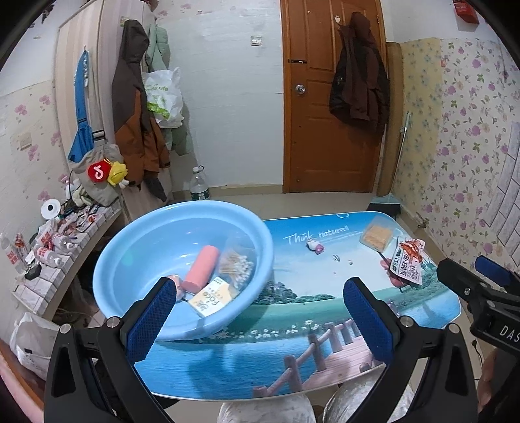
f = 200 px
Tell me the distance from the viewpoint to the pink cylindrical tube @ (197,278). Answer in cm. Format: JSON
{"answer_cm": 29.1}
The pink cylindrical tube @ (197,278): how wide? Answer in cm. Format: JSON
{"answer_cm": 3.6}
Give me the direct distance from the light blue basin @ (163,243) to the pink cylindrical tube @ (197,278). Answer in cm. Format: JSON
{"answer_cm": 10.7}
